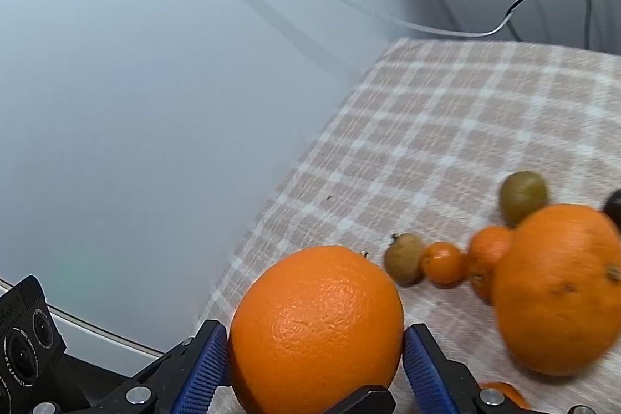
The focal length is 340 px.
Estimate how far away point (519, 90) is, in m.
0.22
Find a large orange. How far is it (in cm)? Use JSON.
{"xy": [317, 335], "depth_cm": 10.0}
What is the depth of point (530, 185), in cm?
16.1
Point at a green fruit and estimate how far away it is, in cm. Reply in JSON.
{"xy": [522, 197], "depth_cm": 16.3}
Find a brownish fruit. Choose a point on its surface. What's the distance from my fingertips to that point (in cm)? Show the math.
Where the fingertips would meet: pixel (314, 335), depth ≈ 12.9 cm
Brownish fruit: pixel (404, 256), depth ≈ 19.8 cm
Forward = object depth - fingertip depth = 19.8 - 12.9 = 6.9 cm
Right of the fingertips ≈ 5.4 cm
Down from the fingertips ≈ -2.7 cm
Straight-line distance = √(forward² + right² + down²) = √(6.9² + 5.4² + (-2.7)²) = 9.2 cm
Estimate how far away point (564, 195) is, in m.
0.17
